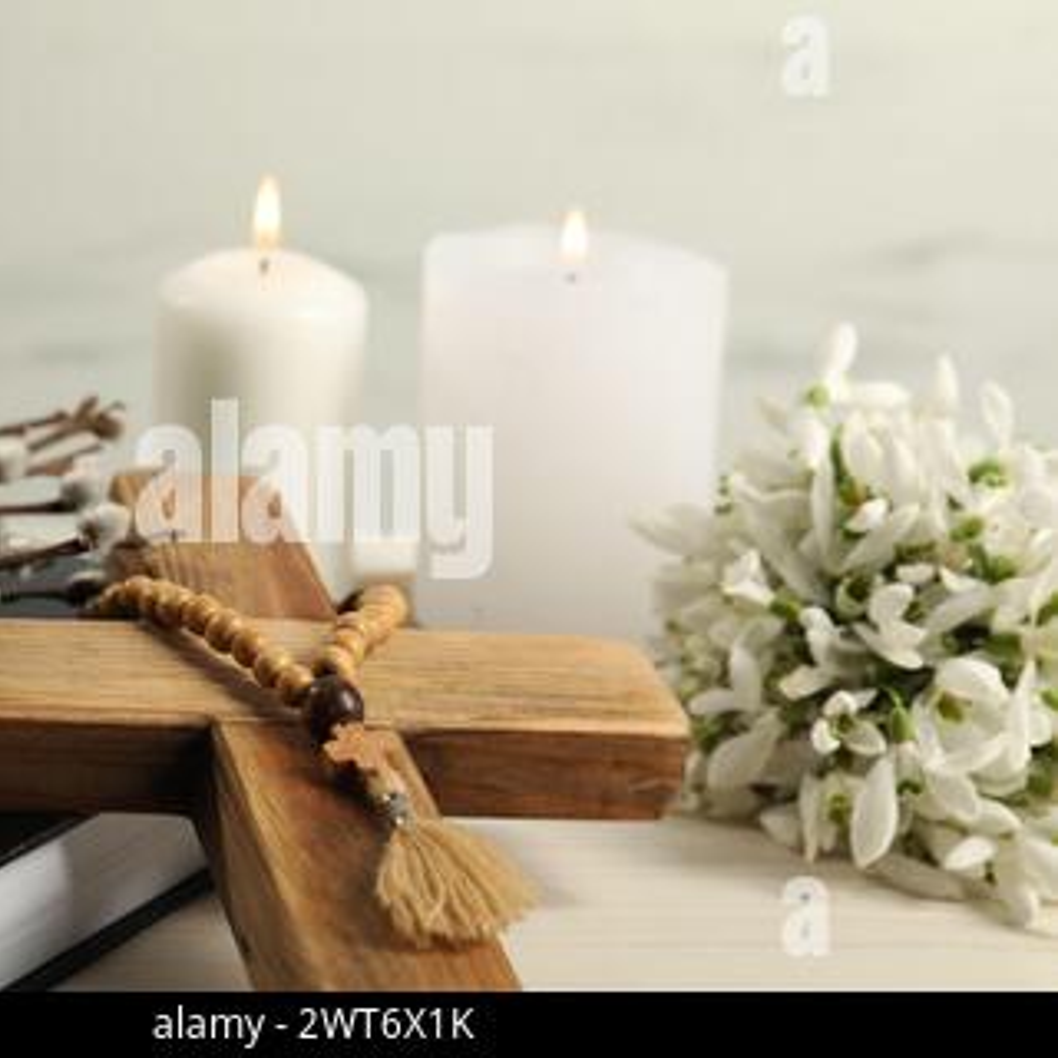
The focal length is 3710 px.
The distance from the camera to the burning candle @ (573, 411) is 0.902 meters.
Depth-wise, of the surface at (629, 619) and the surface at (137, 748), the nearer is the surface at (137, 748).
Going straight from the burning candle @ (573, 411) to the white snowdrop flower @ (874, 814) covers 0.171 meters.
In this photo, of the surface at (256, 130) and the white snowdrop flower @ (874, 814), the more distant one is the surface at (256, 130).
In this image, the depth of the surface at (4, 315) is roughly 1.227 meters.
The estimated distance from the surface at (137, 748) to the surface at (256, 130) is 0.531 meters.
